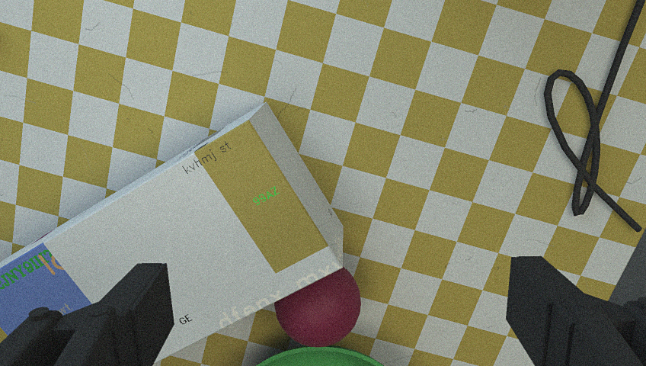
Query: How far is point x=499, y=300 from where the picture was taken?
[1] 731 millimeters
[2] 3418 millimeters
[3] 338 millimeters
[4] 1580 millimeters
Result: 3
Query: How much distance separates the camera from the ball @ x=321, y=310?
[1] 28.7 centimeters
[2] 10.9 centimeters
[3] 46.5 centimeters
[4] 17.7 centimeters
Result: 1
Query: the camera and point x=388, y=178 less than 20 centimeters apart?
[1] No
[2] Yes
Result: 1
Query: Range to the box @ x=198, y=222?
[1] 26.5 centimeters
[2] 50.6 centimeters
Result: 1
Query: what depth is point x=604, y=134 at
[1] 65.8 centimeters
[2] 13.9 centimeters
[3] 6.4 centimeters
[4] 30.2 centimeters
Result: 4
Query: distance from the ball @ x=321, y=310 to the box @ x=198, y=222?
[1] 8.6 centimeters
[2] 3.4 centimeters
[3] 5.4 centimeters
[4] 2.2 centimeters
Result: 1
